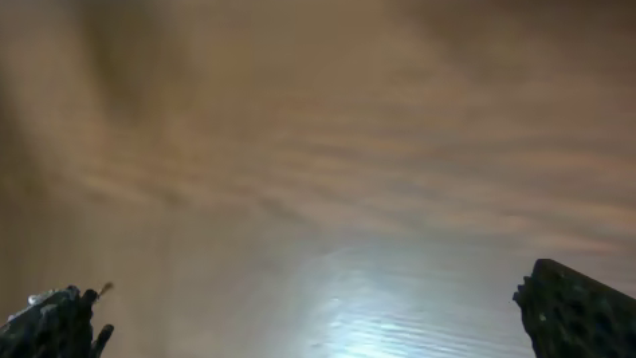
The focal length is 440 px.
Guess how far point (570, 114) is from the lens.
(A) 11.1 cm (B) 23.9 cm (C) 35.2 cm (D) 16.3 cm
(B) 23.9 cm
Point (164, 12) vs point (572, 117): is the first one nearer the camera?
(A) Yes (B) No
(B) No
Work out how far point (258, 204) is from point (570, 114).
(A) 19.5 cm (B) 28.0 cm (C) 9.5 cm (D) 13.6 cm
(A) 19.5 cm
i need the depth for point (181, 192)
(A) 243.3 cm (B) 63.5 cm (C) 32.4 cm (D) 124.3 cm
(C) 32.4 cm
Can you measure point (572, 117) to point (95, 188)?
(A) 18.2 cm (B) 64.6 cm (C) 34.3 cm (D) 9.7 cm
(C) 34.3 cm
